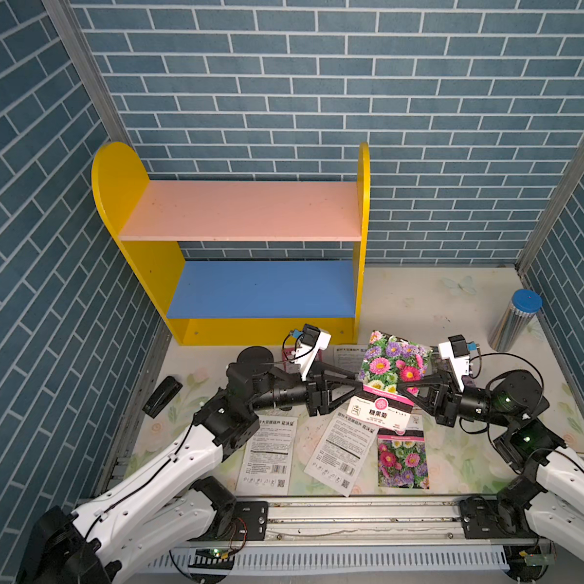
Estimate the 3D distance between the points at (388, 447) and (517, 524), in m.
0.291
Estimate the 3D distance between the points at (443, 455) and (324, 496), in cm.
29.1
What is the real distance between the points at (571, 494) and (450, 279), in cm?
76.9
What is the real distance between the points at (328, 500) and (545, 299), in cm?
89.3
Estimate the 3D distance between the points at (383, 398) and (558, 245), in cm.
79.9
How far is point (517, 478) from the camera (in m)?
0.697
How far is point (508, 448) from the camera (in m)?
0.583
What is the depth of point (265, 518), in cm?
75.1
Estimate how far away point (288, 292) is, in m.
0.942
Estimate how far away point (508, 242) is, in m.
1.207
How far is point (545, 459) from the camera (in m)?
0.553
